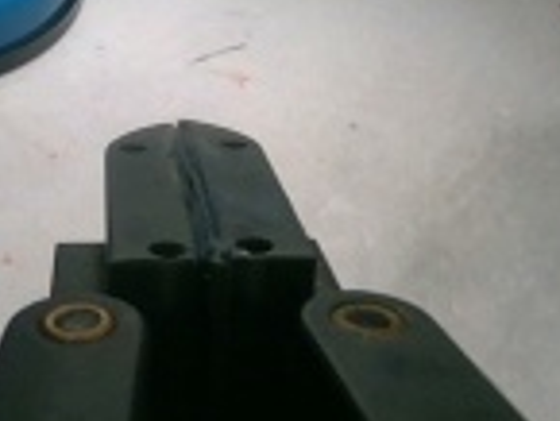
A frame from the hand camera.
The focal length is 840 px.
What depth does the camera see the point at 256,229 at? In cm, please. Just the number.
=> 9.2
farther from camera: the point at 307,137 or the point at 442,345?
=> point at 307,137
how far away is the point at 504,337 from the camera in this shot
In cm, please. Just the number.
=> 21.8
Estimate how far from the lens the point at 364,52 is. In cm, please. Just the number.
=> 29.4
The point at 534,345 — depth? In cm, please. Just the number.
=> 21.9
